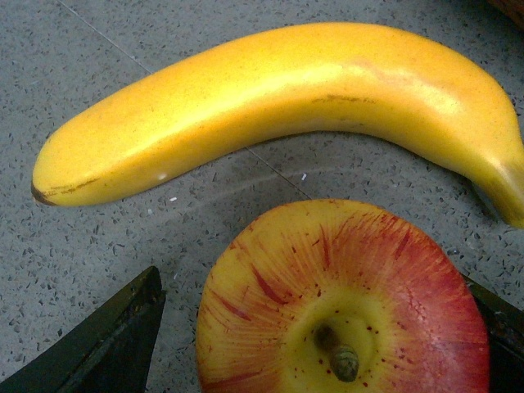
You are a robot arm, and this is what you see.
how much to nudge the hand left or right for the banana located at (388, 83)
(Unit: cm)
3.5 to the right
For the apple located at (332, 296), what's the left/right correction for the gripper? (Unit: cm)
0.6 to the right
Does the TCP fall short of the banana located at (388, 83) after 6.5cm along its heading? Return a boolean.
False
